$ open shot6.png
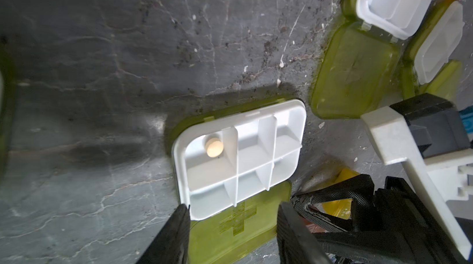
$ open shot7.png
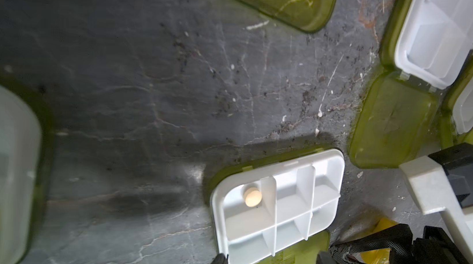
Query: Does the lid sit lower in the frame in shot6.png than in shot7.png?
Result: no
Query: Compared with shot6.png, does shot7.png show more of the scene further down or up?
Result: up
